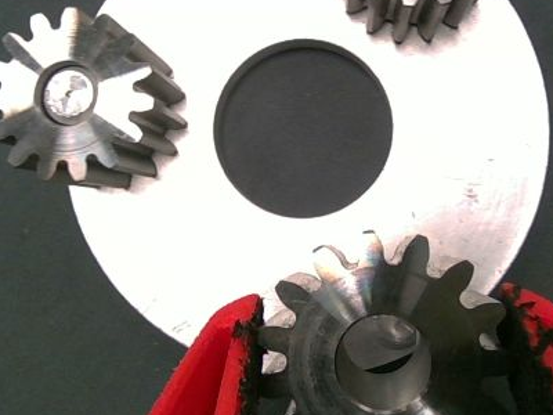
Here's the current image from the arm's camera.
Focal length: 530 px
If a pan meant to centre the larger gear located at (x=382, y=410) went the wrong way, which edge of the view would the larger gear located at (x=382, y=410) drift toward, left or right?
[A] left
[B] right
B
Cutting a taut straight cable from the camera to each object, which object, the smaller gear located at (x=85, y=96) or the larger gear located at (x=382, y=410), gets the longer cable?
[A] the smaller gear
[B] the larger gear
A
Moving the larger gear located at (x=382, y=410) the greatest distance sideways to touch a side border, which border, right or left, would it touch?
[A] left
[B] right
A
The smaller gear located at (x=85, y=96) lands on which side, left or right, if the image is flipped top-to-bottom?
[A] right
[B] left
B
